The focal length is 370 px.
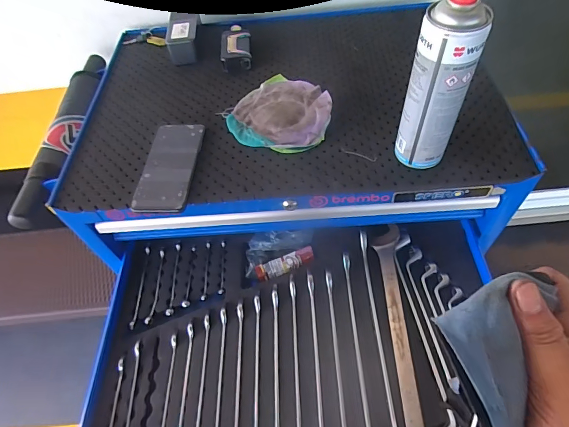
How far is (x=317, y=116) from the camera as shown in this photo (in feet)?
1.788

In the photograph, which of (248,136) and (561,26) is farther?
(561,26)

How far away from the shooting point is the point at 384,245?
1.990 feet

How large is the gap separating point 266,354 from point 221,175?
26.7 centimetres

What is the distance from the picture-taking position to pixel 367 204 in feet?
1.708

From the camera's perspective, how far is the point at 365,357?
51.6 centimetres

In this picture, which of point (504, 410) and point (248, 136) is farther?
point (248, 136)

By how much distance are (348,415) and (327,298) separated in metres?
0.161

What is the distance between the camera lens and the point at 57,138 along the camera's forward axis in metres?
0.642

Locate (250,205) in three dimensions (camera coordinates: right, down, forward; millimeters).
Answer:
(-47, -11, 508)

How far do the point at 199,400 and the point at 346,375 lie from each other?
0.676 feet

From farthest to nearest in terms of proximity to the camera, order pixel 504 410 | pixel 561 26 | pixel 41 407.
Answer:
pixel 561 26 → pixel 41 407 → pixel 504 410

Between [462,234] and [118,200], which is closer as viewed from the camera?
[118,200]

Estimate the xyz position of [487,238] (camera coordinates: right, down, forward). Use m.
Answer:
(0.322, 0.040, 0.588)

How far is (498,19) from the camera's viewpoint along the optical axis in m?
2.355

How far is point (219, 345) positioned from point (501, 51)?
228.8 centimetres

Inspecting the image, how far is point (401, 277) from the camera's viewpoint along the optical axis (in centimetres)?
58.4

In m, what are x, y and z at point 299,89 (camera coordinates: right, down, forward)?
(0.024, -0.203, 0.605)

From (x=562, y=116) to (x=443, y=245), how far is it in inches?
61.29

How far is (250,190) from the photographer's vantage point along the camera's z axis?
1.668ft

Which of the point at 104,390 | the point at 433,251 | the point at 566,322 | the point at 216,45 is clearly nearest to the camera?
the point at 566,322

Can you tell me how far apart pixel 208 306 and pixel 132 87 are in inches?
16.30

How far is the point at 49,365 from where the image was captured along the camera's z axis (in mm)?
1531
